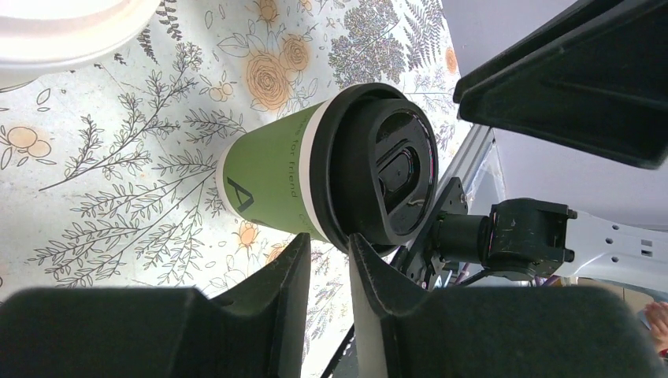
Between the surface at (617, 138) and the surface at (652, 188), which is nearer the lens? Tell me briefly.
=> Should be the surface at (617, 138).
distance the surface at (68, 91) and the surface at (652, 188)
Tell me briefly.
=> It comes to 80.6 cm.
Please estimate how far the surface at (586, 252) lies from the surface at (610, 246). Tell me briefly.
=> Approximately 2.3 cm.
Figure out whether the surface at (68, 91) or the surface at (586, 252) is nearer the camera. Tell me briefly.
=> The surface at (68, 91) is the nearer one.
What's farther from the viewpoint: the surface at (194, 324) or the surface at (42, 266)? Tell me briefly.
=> The surface at (42, 266), I'd say.
